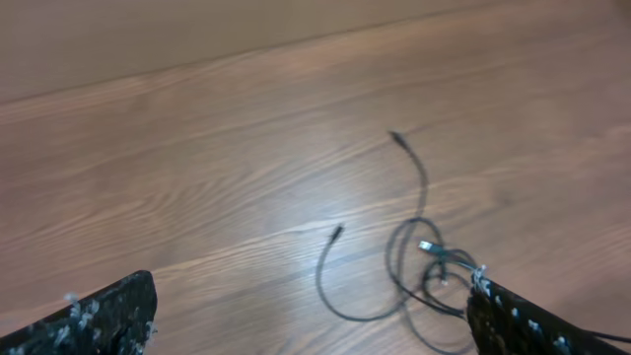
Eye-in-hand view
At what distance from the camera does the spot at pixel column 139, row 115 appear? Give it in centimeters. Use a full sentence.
The camera sees the spot at pixel column 139, row 115 at a depth of 59.4 cm.
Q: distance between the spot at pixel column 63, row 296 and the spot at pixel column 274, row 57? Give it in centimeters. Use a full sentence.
The Euclidean distance from the spot at pixel column 63, row 296 to the spot at pixel column 274, row 57 measures 55.1 cm.
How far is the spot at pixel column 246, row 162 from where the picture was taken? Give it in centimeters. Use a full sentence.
The range from the camera to the spot at pixel column 246, row 162 is 57.8 cm.
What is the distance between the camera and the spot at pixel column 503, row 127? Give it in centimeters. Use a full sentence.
Along the camera's viewing axis, the spot at pixel column 503, row 127 is 64.1 cm out.
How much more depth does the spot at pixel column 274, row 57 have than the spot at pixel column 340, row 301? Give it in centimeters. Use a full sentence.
The depth gap between the spot at pixel column 340, row 301 and the farther spot at pixel column 274, row 57 is 15.0 cm.
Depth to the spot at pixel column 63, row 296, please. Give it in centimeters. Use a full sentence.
The picture puts the spot at pixel column 63, row 296 at a depth of 48.4 cm.
